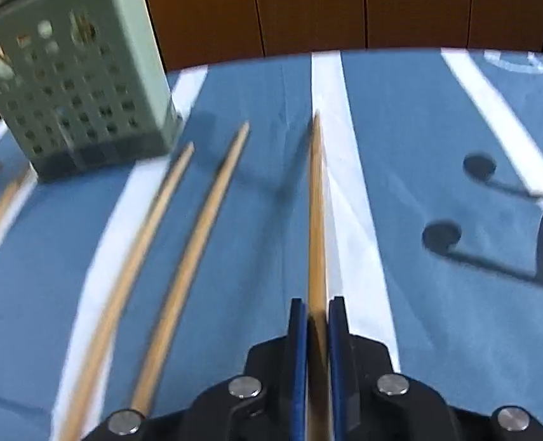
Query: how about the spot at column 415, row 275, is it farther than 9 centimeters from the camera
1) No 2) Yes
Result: 2)
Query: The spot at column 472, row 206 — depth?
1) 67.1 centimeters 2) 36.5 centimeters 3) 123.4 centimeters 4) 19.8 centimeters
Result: 4)
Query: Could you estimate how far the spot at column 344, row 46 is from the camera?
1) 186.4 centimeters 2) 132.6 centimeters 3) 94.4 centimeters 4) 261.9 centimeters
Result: 2)
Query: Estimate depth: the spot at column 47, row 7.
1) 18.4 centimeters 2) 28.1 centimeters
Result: 1)
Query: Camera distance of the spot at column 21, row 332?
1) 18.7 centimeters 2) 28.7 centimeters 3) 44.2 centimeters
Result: 1)
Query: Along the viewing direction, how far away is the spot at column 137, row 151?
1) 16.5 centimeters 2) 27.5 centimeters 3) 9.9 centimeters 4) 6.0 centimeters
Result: 2)
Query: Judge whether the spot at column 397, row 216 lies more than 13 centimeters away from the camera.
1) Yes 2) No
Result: 1)
